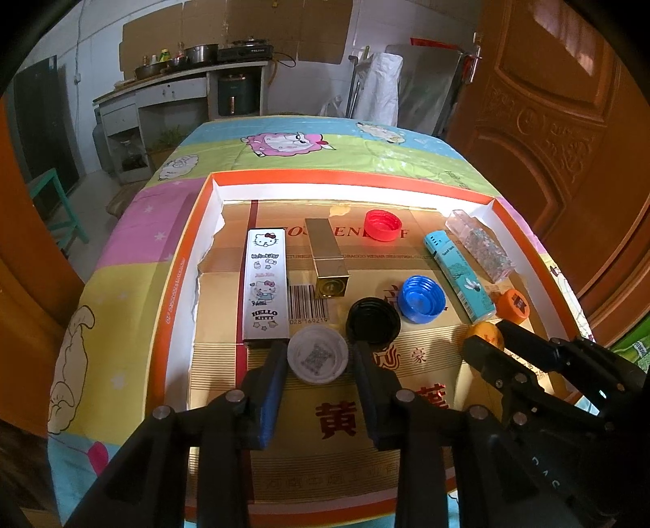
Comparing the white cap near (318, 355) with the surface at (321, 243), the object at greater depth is the surface at (321, 243).
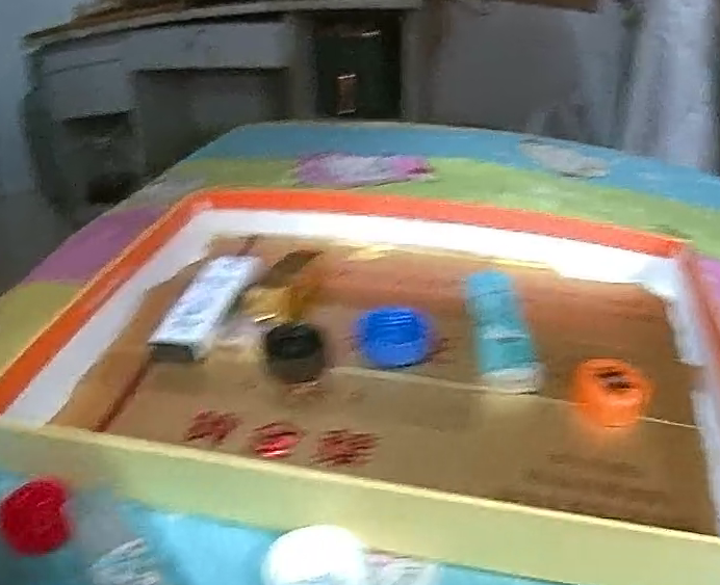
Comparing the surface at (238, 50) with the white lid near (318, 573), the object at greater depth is the surface at (238, 50).
